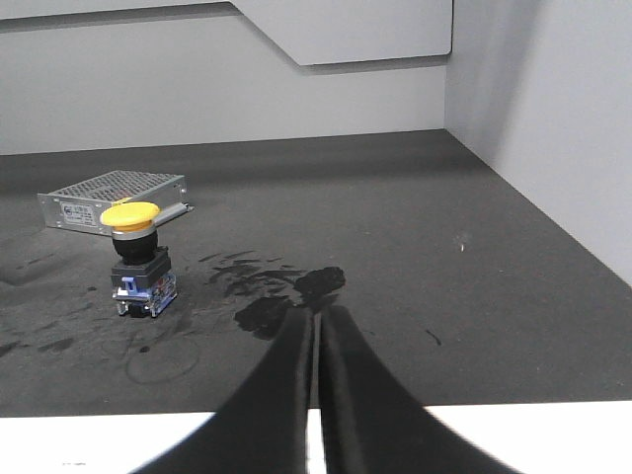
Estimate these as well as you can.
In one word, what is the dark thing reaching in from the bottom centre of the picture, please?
Gripper
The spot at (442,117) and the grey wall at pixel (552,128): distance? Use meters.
0.46 metres
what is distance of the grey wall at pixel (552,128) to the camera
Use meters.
0.46 metres
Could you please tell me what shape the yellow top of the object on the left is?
Round, like a disc
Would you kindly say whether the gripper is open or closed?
The gripper appears to be closed.
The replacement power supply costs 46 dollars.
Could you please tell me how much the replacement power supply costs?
46 dollars
